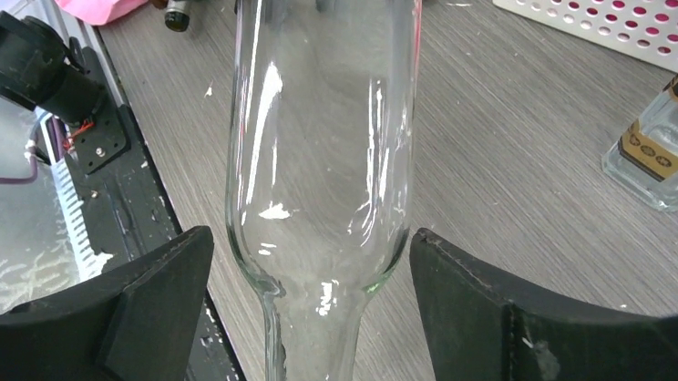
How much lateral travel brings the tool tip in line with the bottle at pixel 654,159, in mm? 224 mm to the right
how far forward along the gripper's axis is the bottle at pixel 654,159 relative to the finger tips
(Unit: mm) Approximately 94 mm
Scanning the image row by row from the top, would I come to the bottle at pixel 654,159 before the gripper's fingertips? Yes
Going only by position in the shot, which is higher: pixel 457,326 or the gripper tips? The gripper tips
